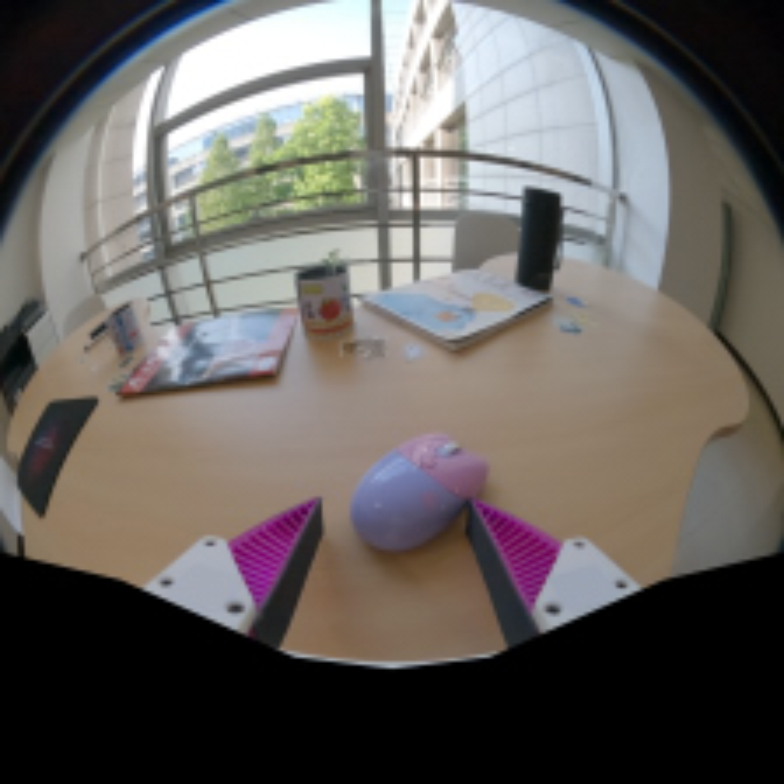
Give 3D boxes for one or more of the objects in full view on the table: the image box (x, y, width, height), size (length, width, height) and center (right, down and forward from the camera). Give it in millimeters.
purple computer mouse: [350, 434, 140, 116]; [83, 53, 47]; [16, 68, 184] mm

